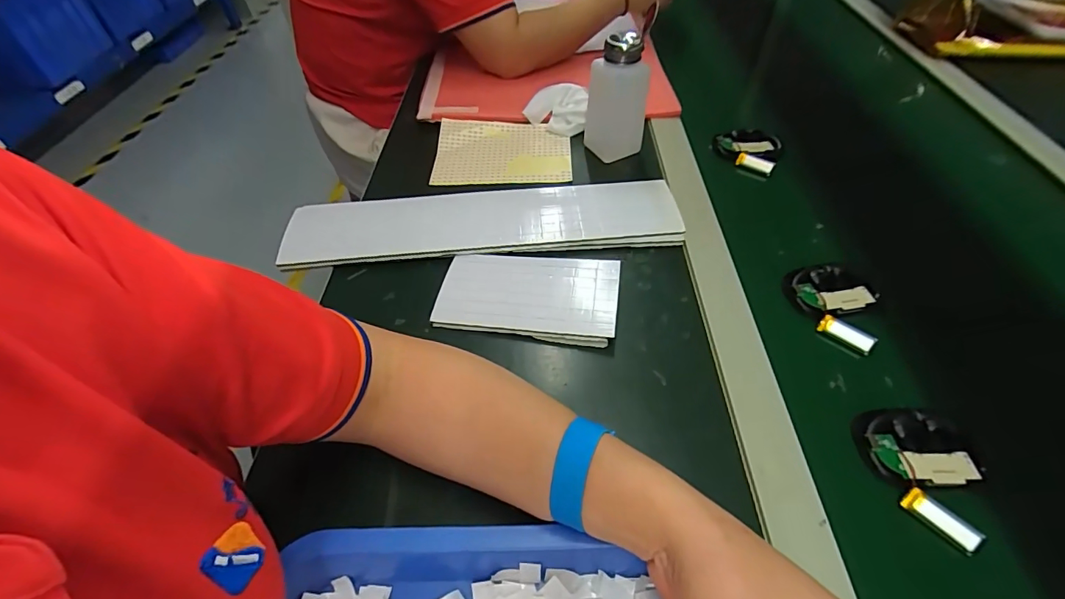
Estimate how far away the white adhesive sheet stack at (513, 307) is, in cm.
41.7
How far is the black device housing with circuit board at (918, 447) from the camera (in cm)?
32.4
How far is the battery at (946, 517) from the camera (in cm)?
29.5
